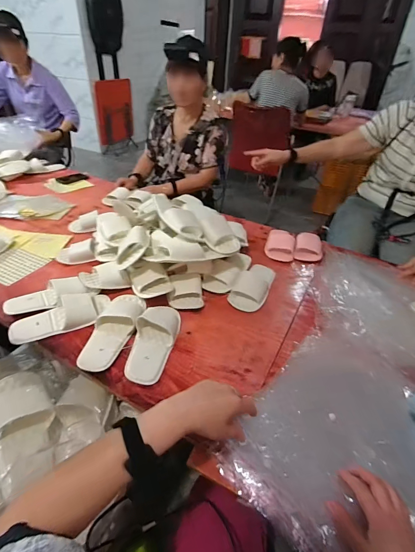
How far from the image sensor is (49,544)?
279mm

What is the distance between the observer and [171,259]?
777mm

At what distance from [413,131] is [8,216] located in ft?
5.78

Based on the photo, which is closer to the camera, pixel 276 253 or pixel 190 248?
pixel 190 248

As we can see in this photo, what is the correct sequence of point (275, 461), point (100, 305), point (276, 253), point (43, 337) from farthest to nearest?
point (276, 253), point (100, 305), point (43, 337), point (275, 461)

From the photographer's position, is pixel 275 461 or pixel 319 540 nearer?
pixel 319 540

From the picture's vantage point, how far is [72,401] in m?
0.60

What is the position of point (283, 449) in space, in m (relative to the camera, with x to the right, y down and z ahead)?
(0.133, 0.306, 0.516)

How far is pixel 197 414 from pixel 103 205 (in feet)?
4.00

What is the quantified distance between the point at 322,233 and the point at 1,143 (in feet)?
6.61

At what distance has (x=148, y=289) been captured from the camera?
816 mm

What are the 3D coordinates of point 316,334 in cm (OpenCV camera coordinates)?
(26.4, 14.1, 70.7)

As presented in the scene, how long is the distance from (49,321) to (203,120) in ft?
4.27

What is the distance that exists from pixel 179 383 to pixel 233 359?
14.1 cm

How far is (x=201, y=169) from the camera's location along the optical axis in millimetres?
1558

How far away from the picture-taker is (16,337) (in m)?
0.69

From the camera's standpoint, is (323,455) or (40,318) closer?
(323,455)

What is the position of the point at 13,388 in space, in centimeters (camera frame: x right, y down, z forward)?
(-39.3, 22.8, 59.4)

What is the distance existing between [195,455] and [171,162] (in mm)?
1467

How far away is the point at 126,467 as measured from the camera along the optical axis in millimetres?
350

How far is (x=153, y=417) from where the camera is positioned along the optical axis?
38.3 cm

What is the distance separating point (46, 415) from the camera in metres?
0.57

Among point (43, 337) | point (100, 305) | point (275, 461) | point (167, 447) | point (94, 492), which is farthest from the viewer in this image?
point (100, 305)
